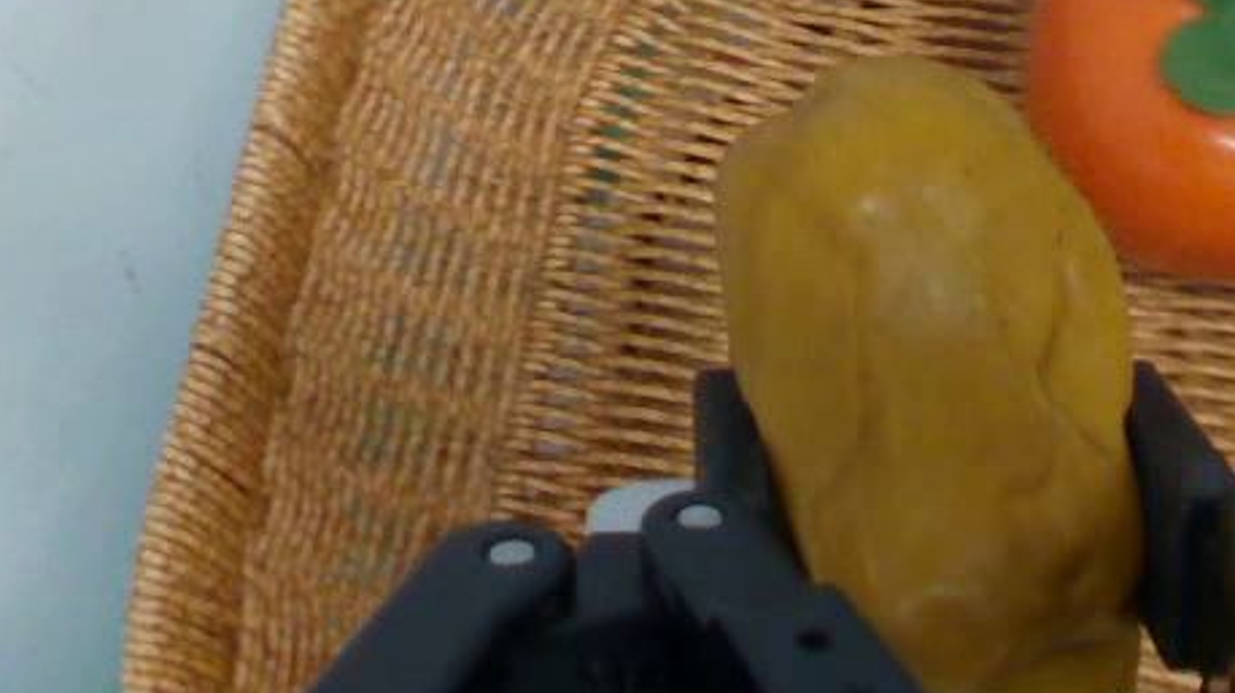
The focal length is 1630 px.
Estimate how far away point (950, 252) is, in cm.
16.8
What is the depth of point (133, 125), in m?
0.447
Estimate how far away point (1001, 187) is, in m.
0.176
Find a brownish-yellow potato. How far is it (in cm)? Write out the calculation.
Location: (923, 297)
Opposite edges: (754, 407), (1128, 363)
Span in the image = √((1128 − 754)² + (407 − 363)²) = 377 px
True span ≈ 4.0 cm
Distance = focal length × true span / span in the image = 1630 × 4.0 / 377 = 17.3 cm
